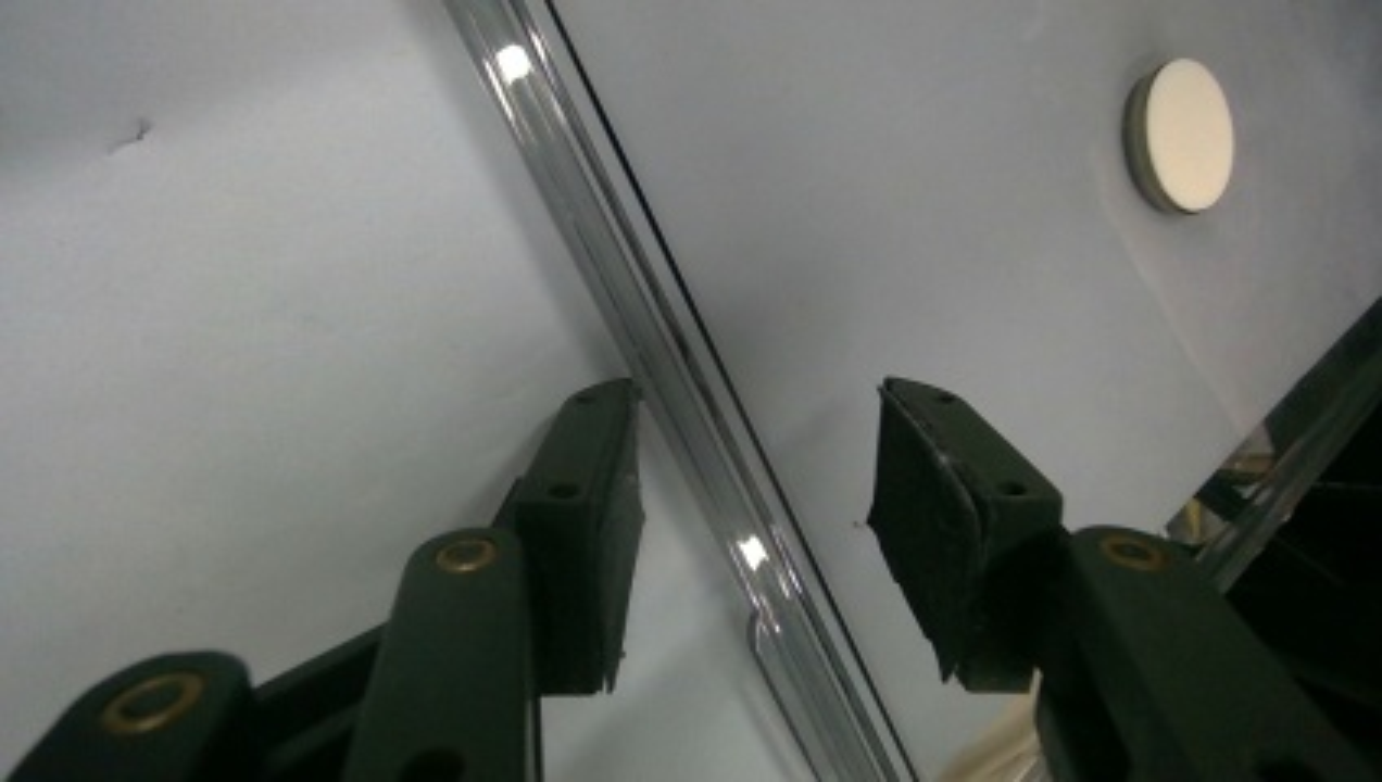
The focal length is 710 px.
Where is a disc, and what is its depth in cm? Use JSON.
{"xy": [1184, 135], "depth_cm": 16.4}
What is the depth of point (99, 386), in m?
0.08
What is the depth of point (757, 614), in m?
0.12
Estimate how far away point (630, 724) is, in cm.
10.7
